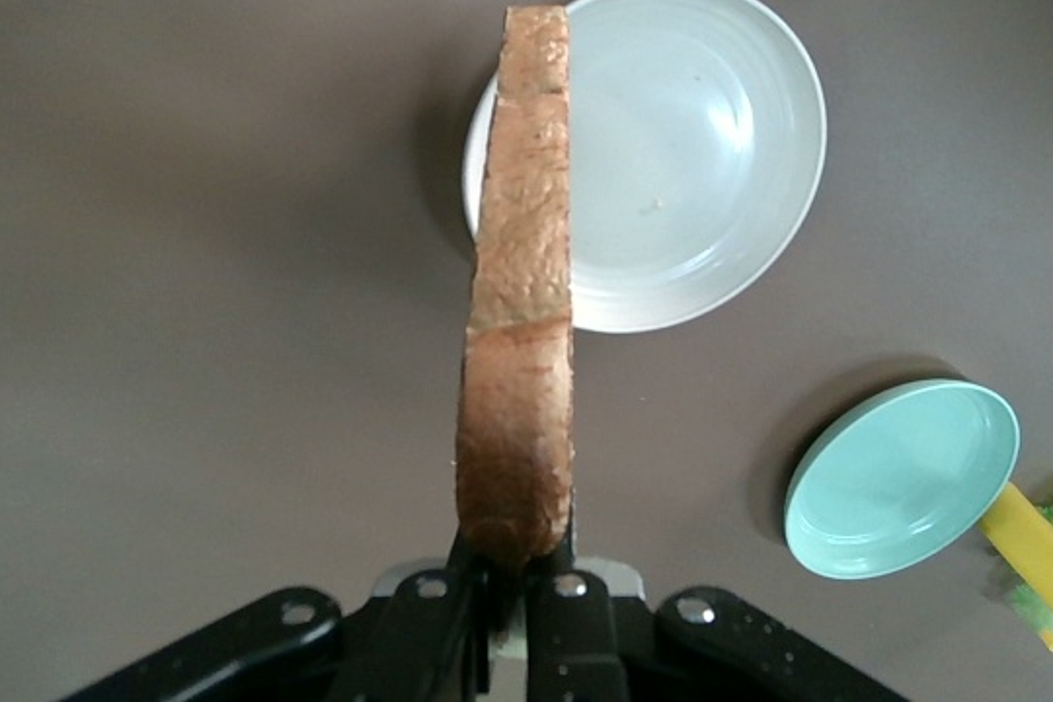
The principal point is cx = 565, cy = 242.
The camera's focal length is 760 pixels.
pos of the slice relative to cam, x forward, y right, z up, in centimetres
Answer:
(11.6, -0.8, -2.9)
